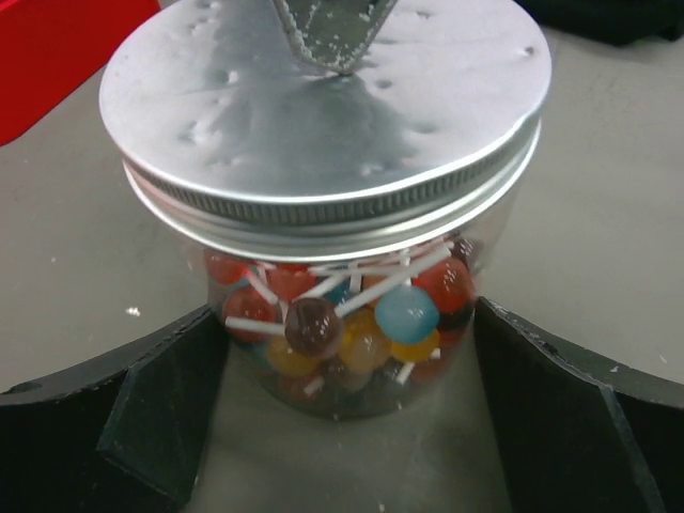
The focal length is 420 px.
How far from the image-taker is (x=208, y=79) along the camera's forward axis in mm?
73

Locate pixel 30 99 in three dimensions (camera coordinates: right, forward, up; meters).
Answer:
(-0.182, 0.237, 0.090)

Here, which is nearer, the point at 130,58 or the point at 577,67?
the point at 130,58

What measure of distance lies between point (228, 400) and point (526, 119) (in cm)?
12.3

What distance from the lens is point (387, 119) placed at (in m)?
0.06

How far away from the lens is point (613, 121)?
0.21m

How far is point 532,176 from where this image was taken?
0.635 ft

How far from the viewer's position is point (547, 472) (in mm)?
91

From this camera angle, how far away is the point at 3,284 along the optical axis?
0.17 m

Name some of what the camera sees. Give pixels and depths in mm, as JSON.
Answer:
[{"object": "silver screw lid", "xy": [321, 107], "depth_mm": 67}]

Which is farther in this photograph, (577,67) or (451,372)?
(577,67)

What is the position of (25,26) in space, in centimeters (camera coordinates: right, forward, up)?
(-17.5, 22.5, 12.6)

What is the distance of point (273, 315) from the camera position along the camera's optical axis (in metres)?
0.10

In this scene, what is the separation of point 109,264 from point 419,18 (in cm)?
15.8

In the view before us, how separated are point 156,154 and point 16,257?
0.553 ft

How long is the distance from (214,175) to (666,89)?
0.890 ft

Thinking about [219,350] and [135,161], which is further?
[219,350]

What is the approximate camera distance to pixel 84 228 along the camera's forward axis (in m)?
0.19
